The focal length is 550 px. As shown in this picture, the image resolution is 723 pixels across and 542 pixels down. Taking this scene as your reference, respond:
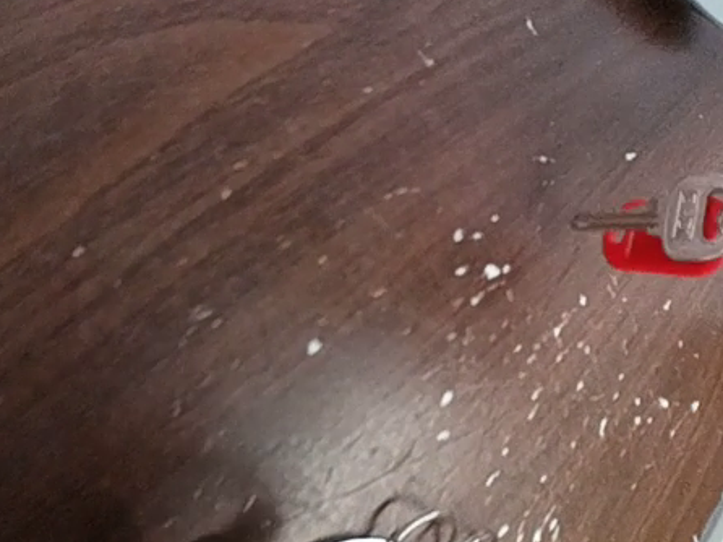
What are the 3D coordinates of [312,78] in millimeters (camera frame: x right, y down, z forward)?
(-12, -50, 136)

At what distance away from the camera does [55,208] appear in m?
0.101

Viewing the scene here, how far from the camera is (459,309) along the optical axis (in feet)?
0.490

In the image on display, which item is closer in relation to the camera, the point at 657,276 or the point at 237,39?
the point at 237,39

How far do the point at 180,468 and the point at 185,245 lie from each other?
4.8 cm

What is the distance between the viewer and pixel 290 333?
124mm

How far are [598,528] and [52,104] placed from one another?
0.214 metres

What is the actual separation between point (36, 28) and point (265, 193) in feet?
0.225

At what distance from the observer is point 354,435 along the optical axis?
0.128 meters

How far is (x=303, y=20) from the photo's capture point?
138 millimetres

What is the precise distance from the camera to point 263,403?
0.118m

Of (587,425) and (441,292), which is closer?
(441,292)

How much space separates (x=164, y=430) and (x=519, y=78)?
0.158 m

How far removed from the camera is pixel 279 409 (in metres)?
0.119

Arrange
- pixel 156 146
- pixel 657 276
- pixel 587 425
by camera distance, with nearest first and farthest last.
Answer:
pixel 156 146
pixel 587 425
pixel 657 276

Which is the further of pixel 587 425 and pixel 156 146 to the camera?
pixel 587 425

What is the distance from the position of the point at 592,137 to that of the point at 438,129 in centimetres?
8.0

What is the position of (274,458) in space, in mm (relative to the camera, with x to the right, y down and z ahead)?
(-19, 42, 117)

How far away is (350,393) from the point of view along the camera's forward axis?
5.08 inches

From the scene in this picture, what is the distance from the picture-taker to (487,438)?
0.488 feet

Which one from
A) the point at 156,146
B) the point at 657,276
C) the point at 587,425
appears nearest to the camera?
the point at 156,146

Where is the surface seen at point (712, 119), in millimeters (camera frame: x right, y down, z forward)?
(209, -93, 272)

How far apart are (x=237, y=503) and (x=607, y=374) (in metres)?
0.137
